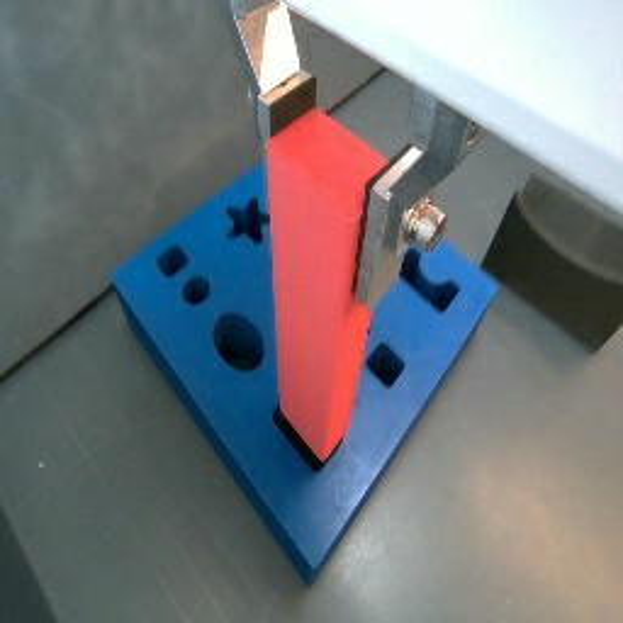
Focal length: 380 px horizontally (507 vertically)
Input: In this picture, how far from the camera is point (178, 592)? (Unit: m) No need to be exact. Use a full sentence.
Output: Point (178, 592) is at a depth of 0.25 metres.
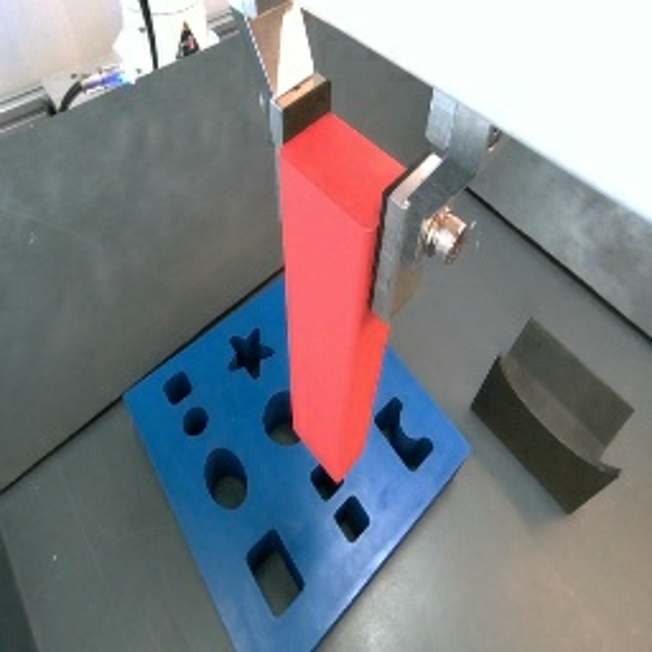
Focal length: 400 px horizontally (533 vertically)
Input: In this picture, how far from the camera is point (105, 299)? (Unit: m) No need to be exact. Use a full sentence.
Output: Point (105, 299) is at a depth of 0.40 metres.
